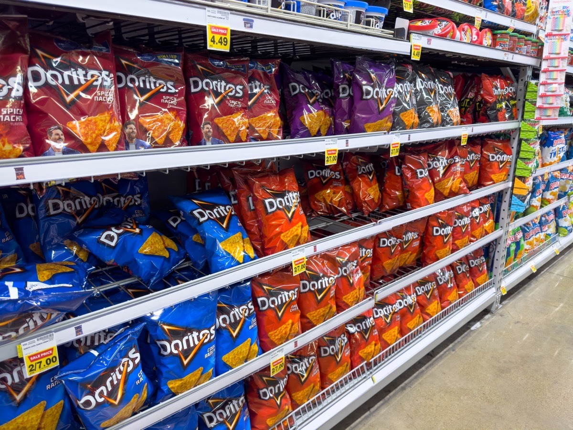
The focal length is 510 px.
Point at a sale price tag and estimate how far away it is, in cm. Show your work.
Pixel: (39, 354)
Endpoints: (24, 372), (54, 336)
Size in the image = √((54 − 24)² + (372 − 336)²) = 47 px
Real size ≈ 10.7 cm
Depth = focal length × real size / size in the image = 510 × 10.7 / 47 = 116.1 cm
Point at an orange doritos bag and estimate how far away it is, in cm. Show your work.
Pixel: (279, 210)
Endpoints: (271, 174), (287, 248)
Size in the image = √((287 − 271)² + (248 − 174)²) = 76 px
Real size ≈ 25.0 cm
Depth = focal length × real size / size in the image = 510 × 25.0 / 76 = 167.8 cm
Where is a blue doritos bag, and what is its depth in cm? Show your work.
Pixel: (183, 344)
Endpoints: (170, 396), (194, 298)
Size in the image = √((194 − 170)² + (396 − 298)²) = 101 px
Real size ≈ 28.9 cm
Depth = focal length × real size / size in the image = 510 × 28.9 / 101 = 145.9 cm
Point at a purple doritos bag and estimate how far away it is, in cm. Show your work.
Pixel: (372, 96)
Endpoints: (370, 132), (375, 61)
Size in the image = √((375 − 370)² + (132 − 61)²) = 71 px
Real size ≈ 25.3 cm
Depth = focal length × real size / size in the image = 510 × 25.3 / 71 = 181.7 cm
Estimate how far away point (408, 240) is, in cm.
230.3
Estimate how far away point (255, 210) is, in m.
1.652
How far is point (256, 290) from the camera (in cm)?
167.1
